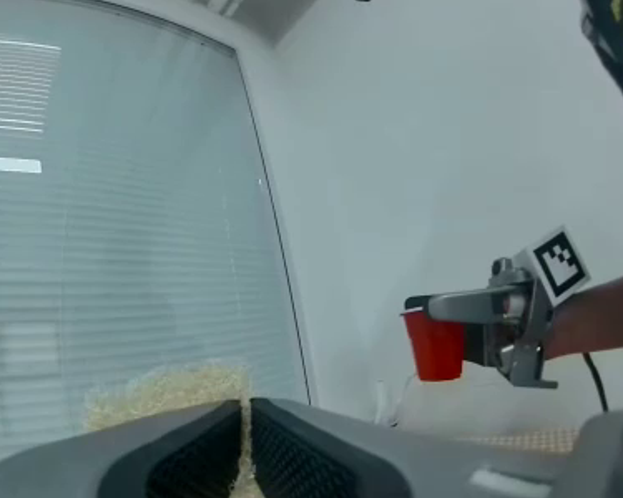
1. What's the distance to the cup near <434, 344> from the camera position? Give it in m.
Depth: 0.251 m.
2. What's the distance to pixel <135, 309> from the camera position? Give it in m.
Depth: 0.374 m.
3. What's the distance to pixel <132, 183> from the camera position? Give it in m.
Depth: 0.453 m.
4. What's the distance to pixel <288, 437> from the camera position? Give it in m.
Depth: 0.073 m.
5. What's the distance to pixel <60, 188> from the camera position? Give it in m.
Depth: 0.329 m.
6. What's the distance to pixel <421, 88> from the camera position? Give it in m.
Depth: 0.793 m.
